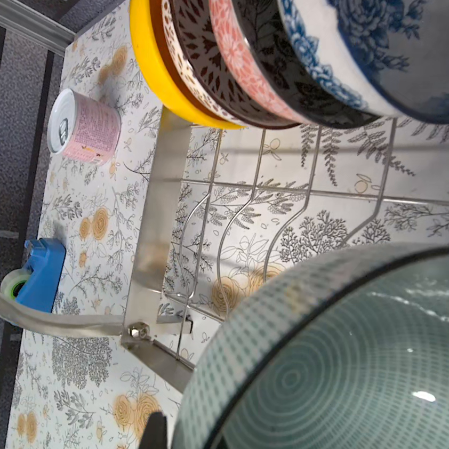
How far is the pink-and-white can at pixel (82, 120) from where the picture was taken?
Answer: 41.4 cm
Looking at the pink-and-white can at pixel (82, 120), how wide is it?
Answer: 9.1 cm
